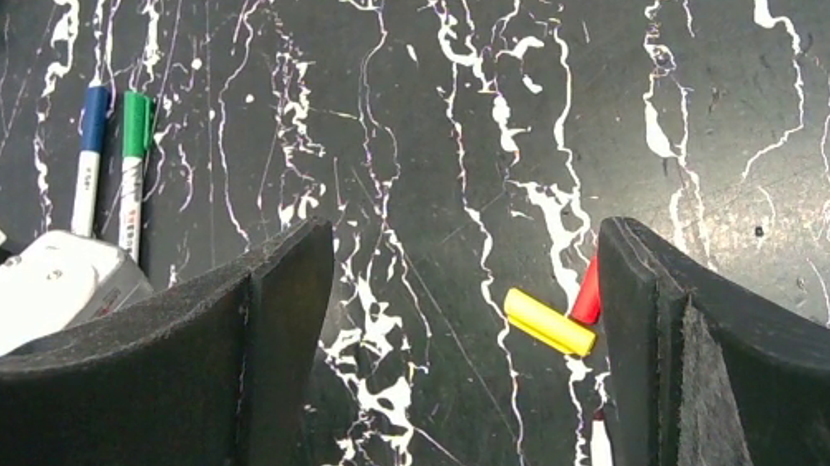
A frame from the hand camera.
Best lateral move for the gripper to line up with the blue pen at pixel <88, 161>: left.
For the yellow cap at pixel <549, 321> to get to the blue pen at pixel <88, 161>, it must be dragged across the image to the left.
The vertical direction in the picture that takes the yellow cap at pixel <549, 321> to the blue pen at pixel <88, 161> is up.
